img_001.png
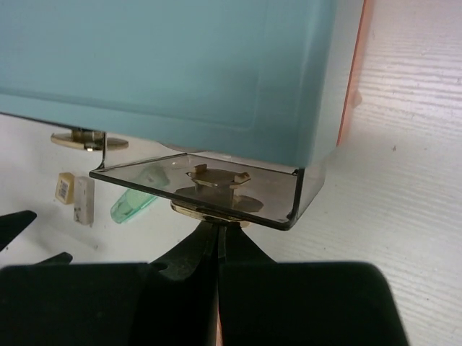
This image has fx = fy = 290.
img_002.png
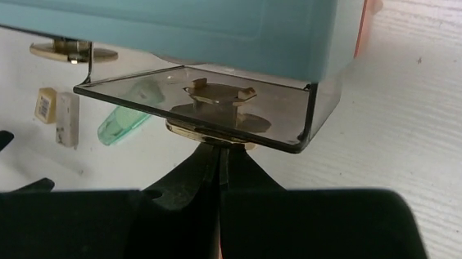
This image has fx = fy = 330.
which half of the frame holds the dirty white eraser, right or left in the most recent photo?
left

